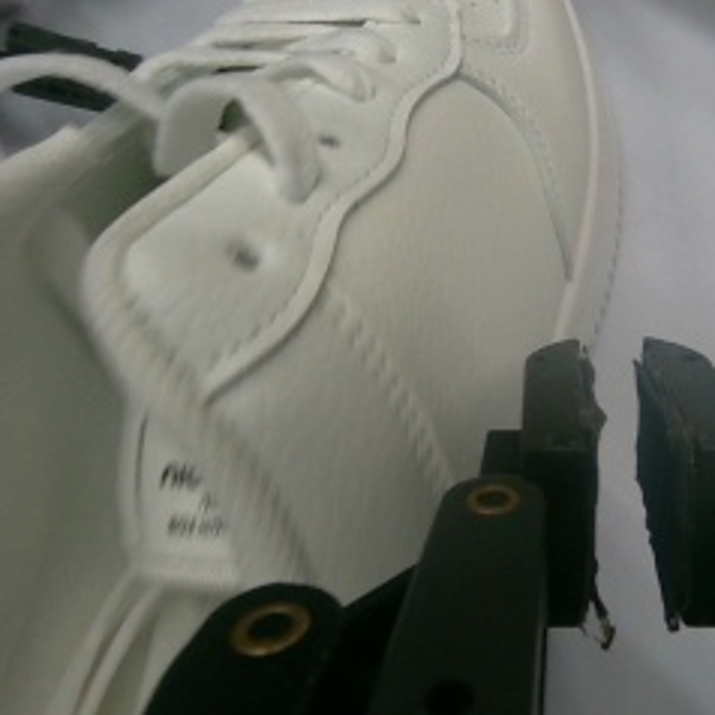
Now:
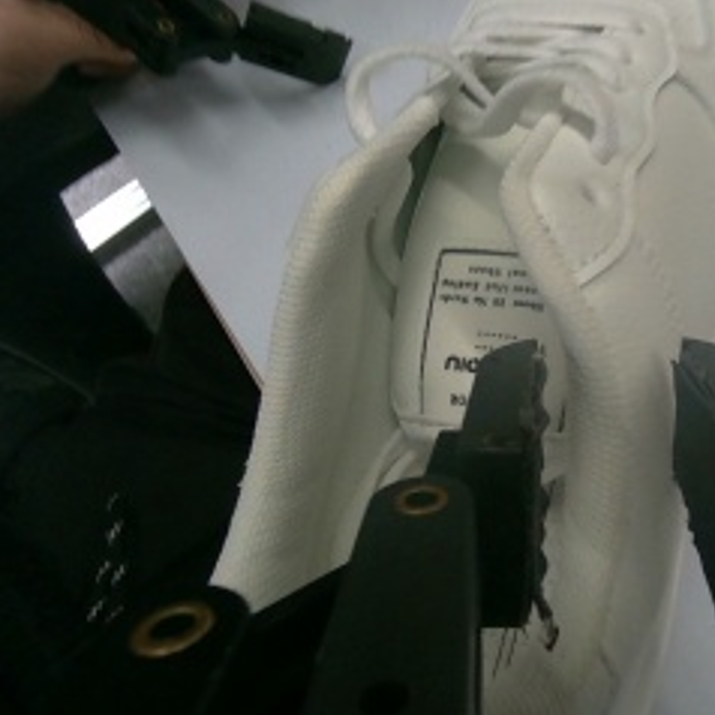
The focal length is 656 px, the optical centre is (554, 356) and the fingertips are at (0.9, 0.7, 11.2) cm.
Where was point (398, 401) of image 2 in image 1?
[121, 526]
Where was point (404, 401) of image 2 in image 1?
[124, 527]
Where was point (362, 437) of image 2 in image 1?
[79, 580]
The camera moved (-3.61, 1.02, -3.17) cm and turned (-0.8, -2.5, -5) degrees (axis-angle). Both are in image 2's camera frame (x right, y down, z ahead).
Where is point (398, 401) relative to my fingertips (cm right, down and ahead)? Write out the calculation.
Match in image 1: (121, 526)
Lens distortion: small
Corrected for the turn = (121, 526) rotated by (0.8, 2.5, 5) degrees = (150, 476)
Disparity in x = 150 − 398 = -248 px
Pixels from centre = 150 − 554 = -404 px
Depth = (focal length × move right − pixels from centre × move ahead) / disparity = (656 × (-3.61) − (-404) × (-3.17)) / (-248) = (-2368.16 − 1280.68) / (-248) = -3648.84 / (-248) = 14.7 cm
Right of the camera = (x − centre x) × depth / focal length = (398 − 554) × 14.7 / 656 = -3.5 cm
Down from the camera = (y − centre y) × depth / focal length = (401 − 356) × 14.7 / 656 = 1.0 cm
From the fingertips = (right, down, depth) − fingertips = (-3.5, 1.0, 14.7) − (0.9, 0.7, 11.2) = (-4.4, 0.3, 3.5) cm
Between the fingers? no
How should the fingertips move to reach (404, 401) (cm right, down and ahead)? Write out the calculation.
Match in image 1: (124, 527)
Lens distortion: small
Corrected for the turn = (124, 527) rotated by (0.8, 2.5, 5) degrees = (153, 477)
Disparity in x = 153 − 404 = -251 px
Pixels from centre = 153 − 554 = -401 px
Depth = (focal length × move right − pixels from centre × move ahead) / disparity = (656 × (-3.61) − (-401) × (-3.17)) / (-251) = (-2368.16 − 1271.17) / (-251) = -3639.33 / (-251) = 14.5 cm
Right of the camera = (x − centre x) × depth / focal length = (404 − 554) × 14.5 / 656 = -3.3 cm
Down from the camera = (y − centre y) × depth / focal length = (401 − 356) × 14.5 / 656 = 1.0 cm
From the fingertips = (right, down, depth) − fingertips = (-3.3, 1.0, 14.5) − (0.9, 0.7, 11.2) = (-4.2, 0.3, 3.3) cm
Between the fingers? no
